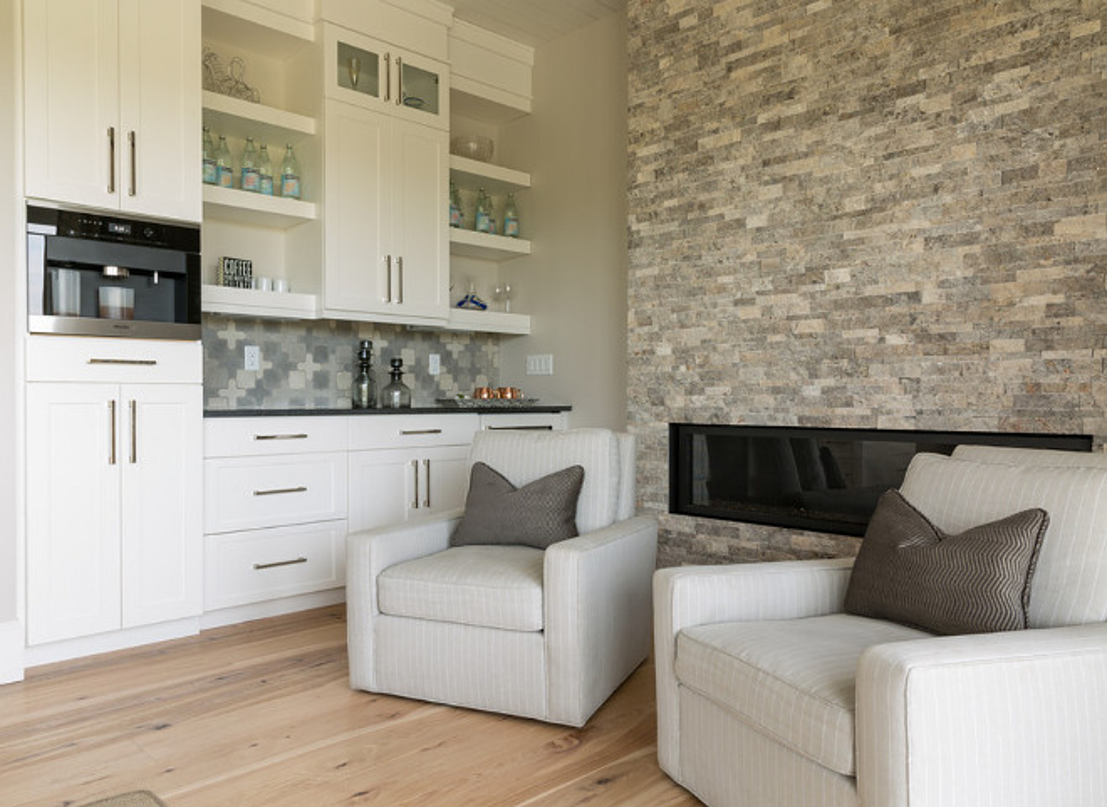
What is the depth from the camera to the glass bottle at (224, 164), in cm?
364.7
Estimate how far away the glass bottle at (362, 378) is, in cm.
417.2
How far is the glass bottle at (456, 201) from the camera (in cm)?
459.8
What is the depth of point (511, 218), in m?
4.758
